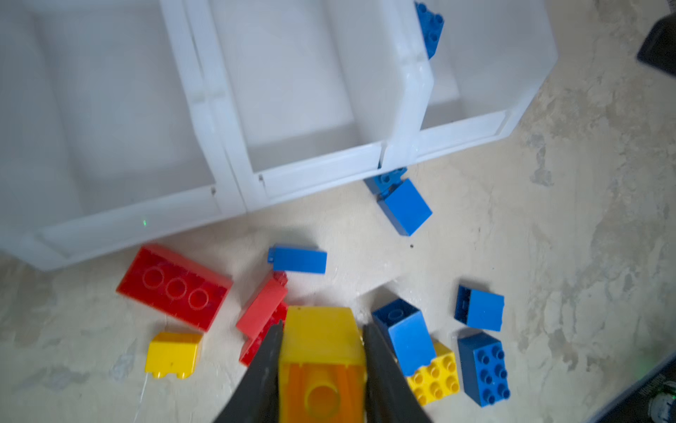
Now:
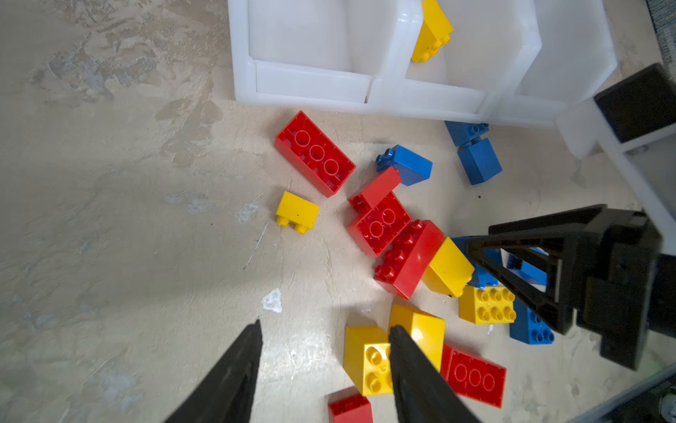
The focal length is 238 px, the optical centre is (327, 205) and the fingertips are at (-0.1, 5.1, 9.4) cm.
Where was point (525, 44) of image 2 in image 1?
[409, 86]
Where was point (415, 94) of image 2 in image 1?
[283, 180]
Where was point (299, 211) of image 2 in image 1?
[173, 359]
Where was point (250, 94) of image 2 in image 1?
[58, 264]
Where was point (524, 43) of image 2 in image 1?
[408, 84]
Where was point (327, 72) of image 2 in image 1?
[149, 204]
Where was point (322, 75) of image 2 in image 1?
[141, 212]
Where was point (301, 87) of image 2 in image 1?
[126, 229]
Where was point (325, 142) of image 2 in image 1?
[184, 272]
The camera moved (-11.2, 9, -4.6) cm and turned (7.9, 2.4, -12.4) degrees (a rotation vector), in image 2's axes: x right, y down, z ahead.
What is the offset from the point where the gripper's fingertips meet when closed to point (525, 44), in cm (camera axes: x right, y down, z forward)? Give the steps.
In image 1: (409, 86)
Lens distortion: small
Corrected for the turn = (409, 86) rotated by (-7.9, -2.4, 12.4) degrees = (413, 143)
Shift in x = 413 - 525 = -112 px
Pixels from centre = 413 - 327 = 86 px
Depth = (focal length * move right - pixels from centre * move ahead) / shift = (238 * (-11.2) - 86 * (-4.6)) / (-112) = (-2665.6 - (-395.6)) / (-112) = -2270 / (-112) = 20.3 cm
Right of the camera: about 17.0 cm
Down from the camera: about -12.8 cm
Offset = (right, down, depth) - fingertips = (17.0, -12.8, 20.3) - (-0.1, 5.1, 9.4) = (17.1, -17.9, 10.9) cm
Would the fingertips close on that exact spot? no
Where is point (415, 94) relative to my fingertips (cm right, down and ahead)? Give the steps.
In image 1: (283, 180)
Lens distortion: small
Corrected for the turn = (283, 180) rotated by (-7.9, -2.4, 12.4) degrees = (276, 203)
Shift in x = 276 - 415 = -139 px
Pixels from centre = 276 - 327 = -51 px
Depth = (focal length * move right - pixels from centre * move ahead) / shift = (238 * (-11.2) - (-51) * (-4.6)) / (-139) = (-2665.6 - 234.6) / (-139) = -2900.2 / (-139) = 20.9 cm
Right of the camera: about 7.8 cm
Down from the camera: about -9.1 cm
Offset = (right, down, depth) - fingertips = (7.8, -9.1, 20.9) - (-0.1, 5.1, 9.4) = (7.9, -14.2, 11.5) cm
Would the fingertips close on that exact spot? no
